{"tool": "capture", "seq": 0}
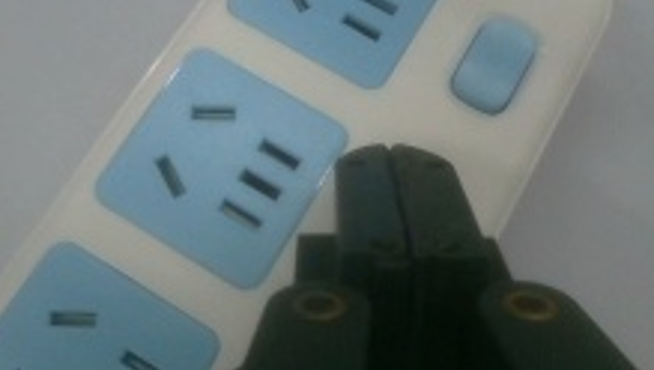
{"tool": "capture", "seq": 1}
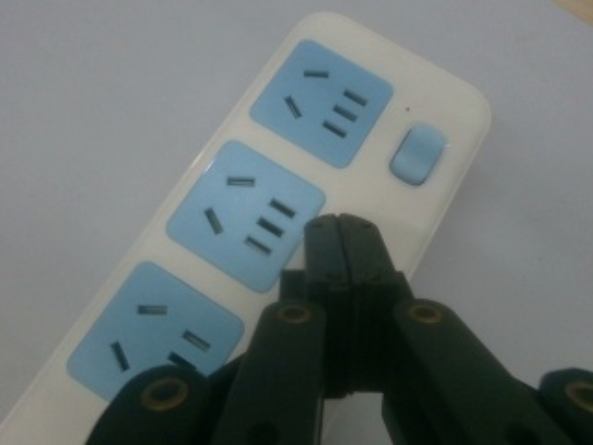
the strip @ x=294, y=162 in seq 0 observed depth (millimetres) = 118
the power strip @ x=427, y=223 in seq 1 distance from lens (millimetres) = 118
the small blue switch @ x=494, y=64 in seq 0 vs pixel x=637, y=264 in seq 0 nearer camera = small blue switch @ x=494, y=64 in seq 0
